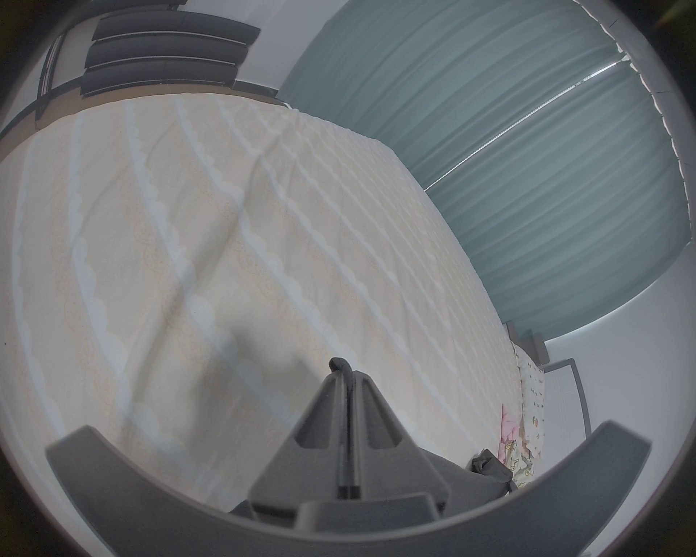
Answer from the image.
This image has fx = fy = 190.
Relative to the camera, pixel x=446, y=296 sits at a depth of 0.436m.
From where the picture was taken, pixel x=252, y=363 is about 0.127m away.
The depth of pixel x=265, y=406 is 0.118m.
